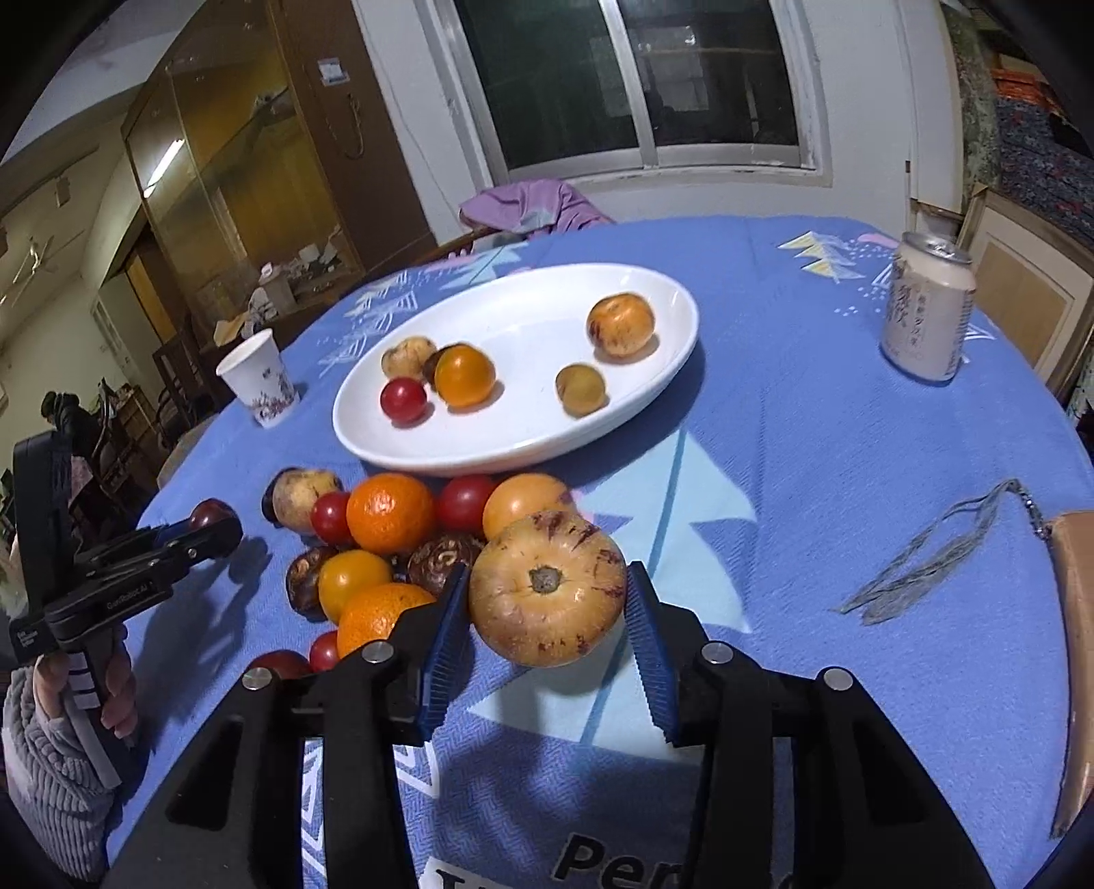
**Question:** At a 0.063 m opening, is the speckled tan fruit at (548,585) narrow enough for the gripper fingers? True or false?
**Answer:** True.

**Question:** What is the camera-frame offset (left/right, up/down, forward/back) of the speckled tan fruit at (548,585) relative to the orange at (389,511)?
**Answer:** Right 0.071 m, down 0.012 m and back 0.066 m.

